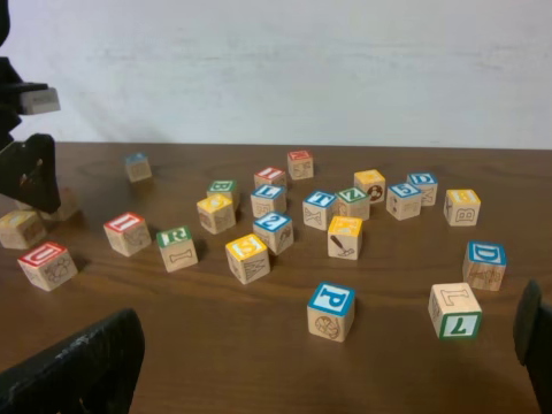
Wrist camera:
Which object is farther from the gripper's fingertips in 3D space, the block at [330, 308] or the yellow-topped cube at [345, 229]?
yellow-topped cube

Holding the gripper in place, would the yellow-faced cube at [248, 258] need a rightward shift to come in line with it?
yes

